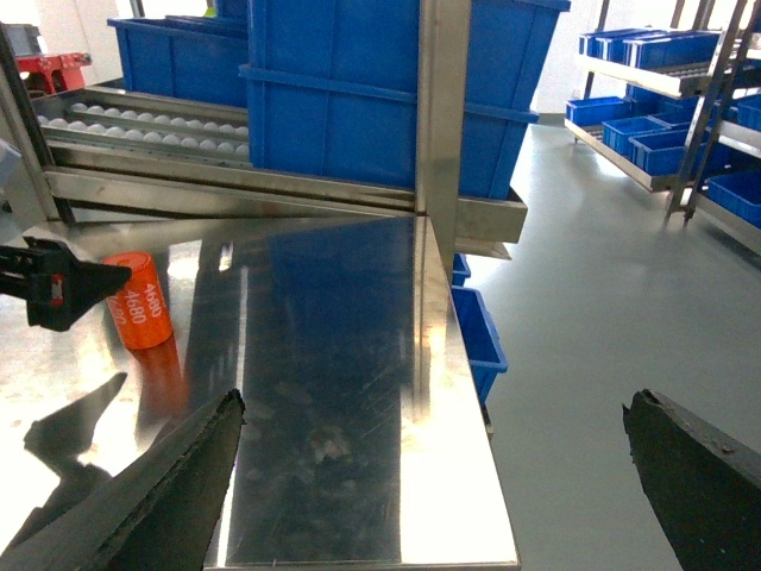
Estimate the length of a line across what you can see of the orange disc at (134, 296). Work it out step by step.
Real span ≈ 9.2 cm
Edges: (122, 254), (149, 346)
Span in pixels = √((149 − 122)² + (346 − 254)²) = 96 px
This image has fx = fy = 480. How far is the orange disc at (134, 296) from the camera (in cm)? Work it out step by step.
Depth = focal length × real span ÷ span in pixels = 480 × 9.2 ÷ 96 = 46.0 cm
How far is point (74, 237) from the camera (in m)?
0.704
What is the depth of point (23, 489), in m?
0.324
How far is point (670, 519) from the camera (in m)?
0.089
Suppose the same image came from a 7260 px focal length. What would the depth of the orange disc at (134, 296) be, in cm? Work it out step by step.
Depth = focal length × real span ÷ span in pixels = 7260 × 9.2 ÷ 96 = 695.8 cm
